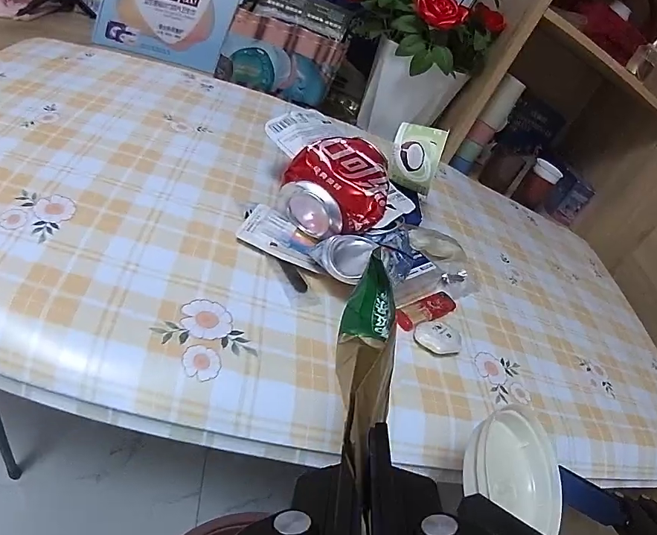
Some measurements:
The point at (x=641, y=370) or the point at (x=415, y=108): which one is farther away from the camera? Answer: The point at (x=415, y=108).
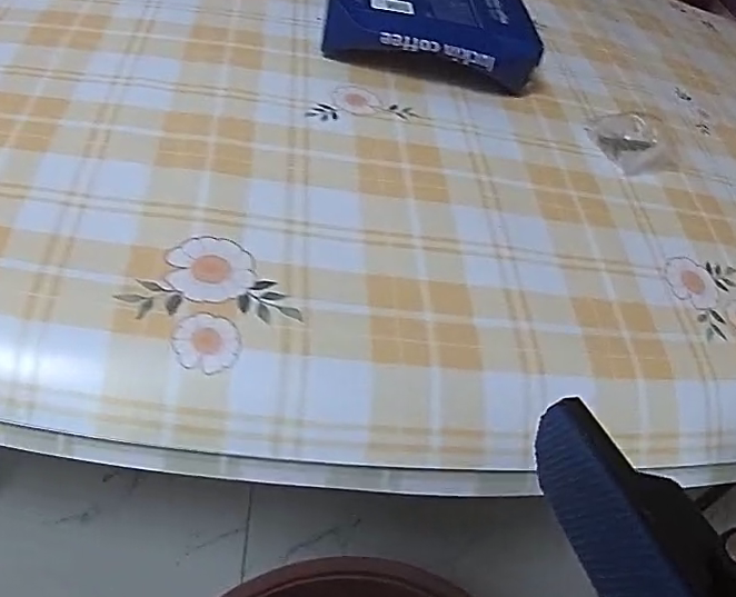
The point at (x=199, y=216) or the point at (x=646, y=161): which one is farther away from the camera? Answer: The point at (x=646, y=161).
